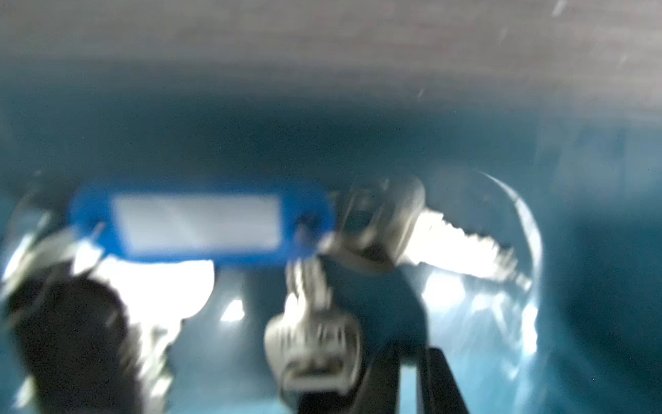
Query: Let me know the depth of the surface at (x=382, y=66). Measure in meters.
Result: 0.08
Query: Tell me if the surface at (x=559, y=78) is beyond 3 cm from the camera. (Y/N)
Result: Y
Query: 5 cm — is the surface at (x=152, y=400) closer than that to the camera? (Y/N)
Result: N
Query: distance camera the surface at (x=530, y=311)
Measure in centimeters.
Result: 10
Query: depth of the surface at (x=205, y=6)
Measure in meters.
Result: 0.07
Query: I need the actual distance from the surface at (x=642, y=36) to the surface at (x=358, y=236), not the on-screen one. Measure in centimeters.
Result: 9
